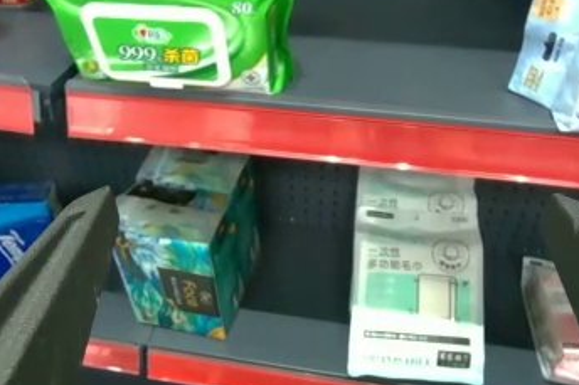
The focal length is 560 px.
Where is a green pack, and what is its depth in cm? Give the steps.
Position in the image: (170, 15)
Edges: (55, 18), (286, 22)
Size in the image = √((286 − 55)² + (22 − 18)²) = 231 px
Actual size ≈ 18.3 cm
Depth = focal length × actual size ÷ size in the image = 560 × 18.3 ÷ 231 = 44.4 cm
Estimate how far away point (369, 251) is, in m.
0.736
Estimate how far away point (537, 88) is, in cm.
46.7
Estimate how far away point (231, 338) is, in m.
0.749
